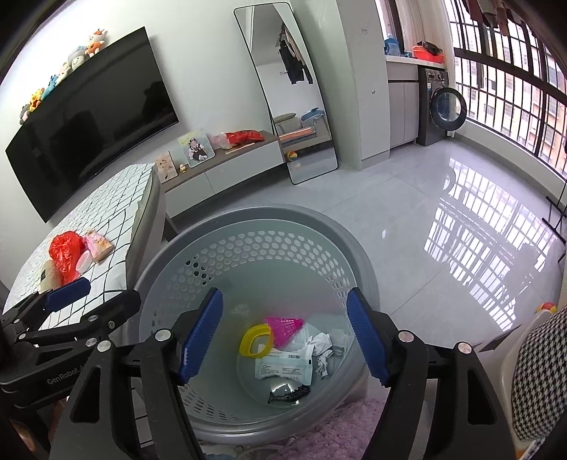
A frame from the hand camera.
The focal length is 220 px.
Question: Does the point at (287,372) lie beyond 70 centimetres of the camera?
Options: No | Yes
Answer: No

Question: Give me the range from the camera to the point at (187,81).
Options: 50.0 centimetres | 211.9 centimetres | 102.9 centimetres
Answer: 102.9 centimetres

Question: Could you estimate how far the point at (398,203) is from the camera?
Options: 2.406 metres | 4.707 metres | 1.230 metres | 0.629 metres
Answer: 1.230 metres

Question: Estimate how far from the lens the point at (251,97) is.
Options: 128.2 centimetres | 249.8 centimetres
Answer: 128.2 centimetres

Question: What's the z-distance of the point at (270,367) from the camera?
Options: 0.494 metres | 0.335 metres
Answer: 0.335 metres

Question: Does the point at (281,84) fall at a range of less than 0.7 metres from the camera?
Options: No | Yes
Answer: No

